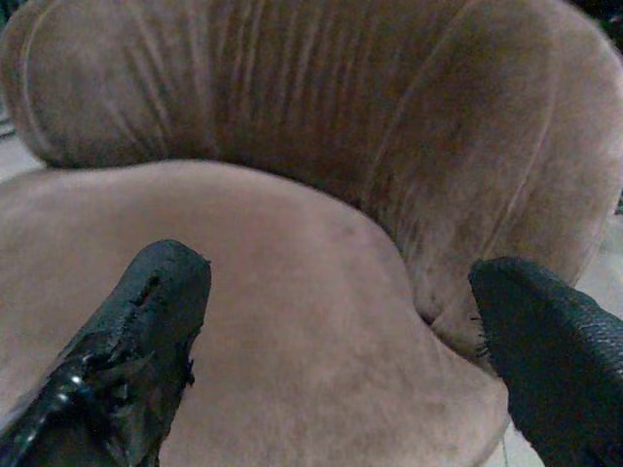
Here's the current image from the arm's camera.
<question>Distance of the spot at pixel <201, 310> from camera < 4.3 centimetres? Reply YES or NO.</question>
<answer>NO</answer>
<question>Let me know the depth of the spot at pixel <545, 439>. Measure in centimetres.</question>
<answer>The depth is 7.8 centimetres.</answer>
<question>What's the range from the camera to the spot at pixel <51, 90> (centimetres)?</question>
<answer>57.8 centimetres, roughly.</answer>
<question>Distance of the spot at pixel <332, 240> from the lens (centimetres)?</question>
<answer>Around 51.1 centimetres.</answer>
